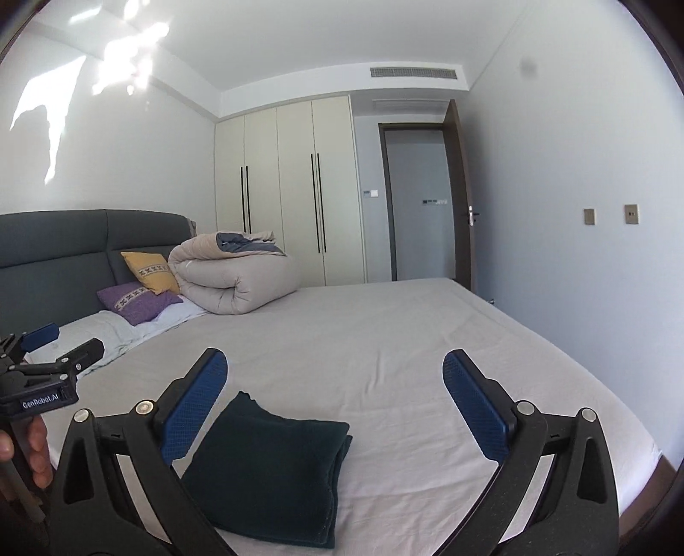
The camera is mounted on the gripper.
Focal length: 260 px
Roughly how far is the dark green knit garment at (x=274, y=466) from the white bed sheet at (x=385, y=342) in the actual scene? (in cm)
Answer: 56cm
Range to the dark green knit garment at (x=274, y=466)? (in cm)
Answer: 30cm
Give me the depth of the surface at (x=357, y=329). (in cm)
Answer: 95cm
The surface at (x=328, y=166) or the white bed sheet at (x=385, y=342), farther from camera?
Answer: The surface at (x=328, y=166)
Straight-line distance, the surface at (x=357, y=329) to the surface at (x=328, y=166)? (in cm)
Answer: 200cm
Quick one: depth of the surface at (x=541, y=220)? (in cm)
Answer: 126cm
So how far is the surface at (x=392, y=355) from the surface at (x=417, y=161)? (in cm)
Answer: 355cm
